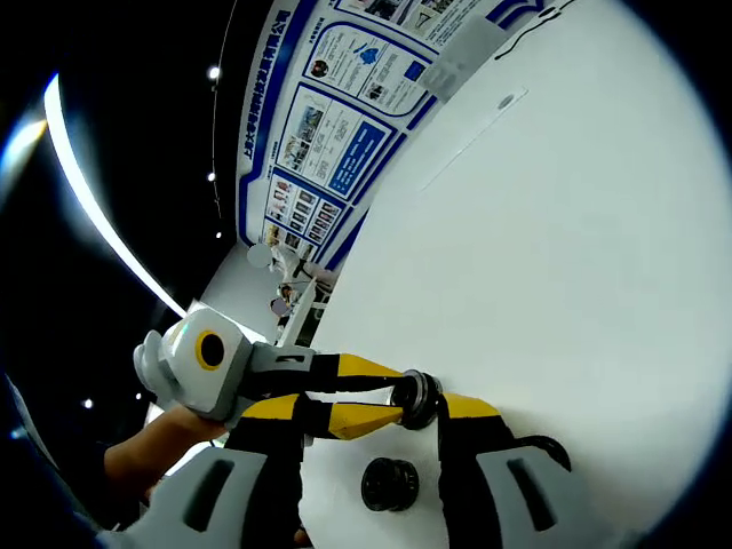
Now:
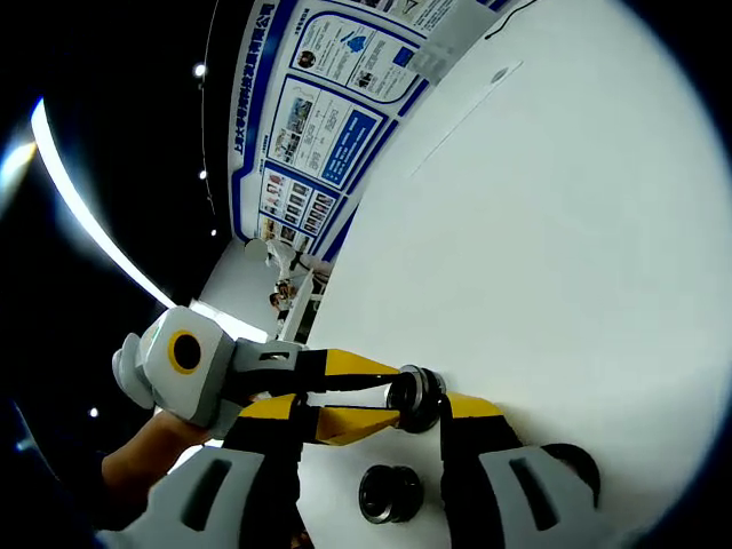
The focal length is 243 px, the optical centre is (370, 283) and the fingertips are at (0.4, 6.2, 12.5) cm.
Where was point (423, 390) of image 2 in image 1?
[423, 392]
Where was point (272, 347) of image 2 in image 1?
[288, 350]
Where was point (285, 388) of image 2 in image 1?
[298, 387]
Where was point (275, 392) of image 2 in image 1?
[280, 393]
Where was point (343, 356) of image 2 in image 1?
[354, 360]
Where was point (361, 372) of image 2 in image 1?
[369, 374]
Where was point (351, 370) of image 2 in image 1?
[361, 372]
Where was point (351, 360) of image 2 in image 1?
[361, 364]
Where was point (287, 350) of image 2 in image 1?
[303, 353]
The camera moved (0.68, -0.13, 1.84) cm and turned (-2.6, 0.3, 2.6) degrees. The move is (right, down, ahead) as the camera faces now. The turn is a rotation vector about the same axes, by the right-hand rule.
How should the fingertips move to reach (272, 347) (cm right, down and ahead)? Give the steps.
In image 1: (288, 350)
Lens distortion: too large to triangulate
Depth ≈ 16.6 cm
Right of the camera ≈ -7.3 cm
Down from the camera ≈ 4.8 cm
Offset = (right, down, depth) - fingertips = (-7.3, 4.8, 16.6) - (0.4, 6.2, 12.5) = (-7.7, -1.4, 4.1) cm
Between the fingers? no
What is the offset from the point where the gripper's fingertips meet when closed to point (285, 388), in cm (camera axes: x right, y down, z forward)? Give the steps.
In image 1: (298, 387)
Lens distortion: too large to triangulate
Depth ≈ 15.3 cm
Right of the camera ≈ -6.1 cm
Down from the camera ≈ 7.4 cm
Offset = (right, down, depth) - fingertips = (-6.1, 7.4, 15.3) - (0.4, 6.2, 12.5) = (-6.5, 1.2, 2.8) cm
Between the fingers? no
